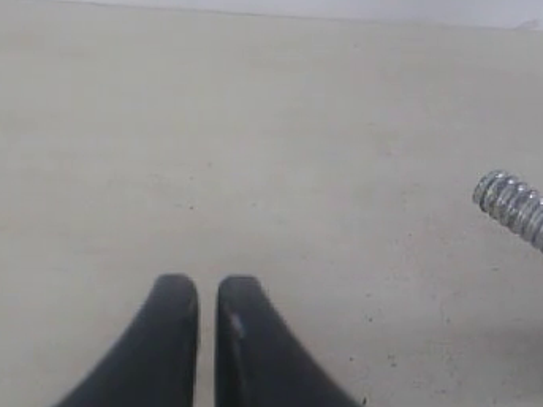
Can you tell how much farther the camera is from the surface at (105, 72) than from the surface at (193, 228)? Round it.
13 cm.

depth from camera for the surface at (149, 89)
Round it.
56 cm.

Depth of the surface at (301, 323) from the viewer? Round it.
39 cm.

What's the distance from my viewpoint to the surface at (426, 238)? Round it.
46 cm.

